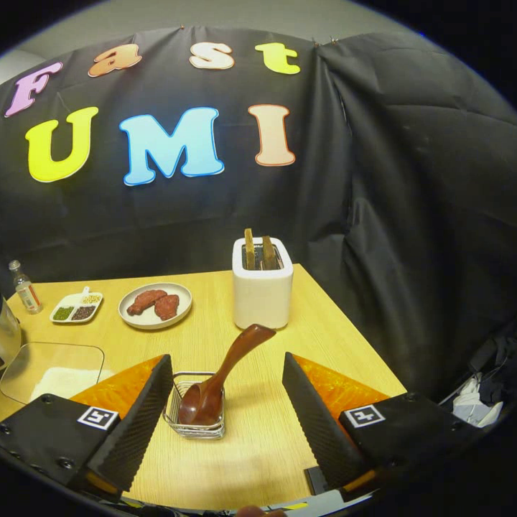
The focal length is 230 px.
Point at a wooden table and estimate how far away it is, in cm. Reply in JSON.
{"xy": [325, 337], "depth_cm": 44.6}
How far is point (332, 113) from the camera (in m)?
0.734
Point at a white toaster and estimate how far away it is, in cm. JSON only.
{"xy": [262, 291], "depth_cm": 45.1}
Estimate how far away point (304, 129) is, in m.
0.781
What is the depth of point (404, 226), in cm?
65.3
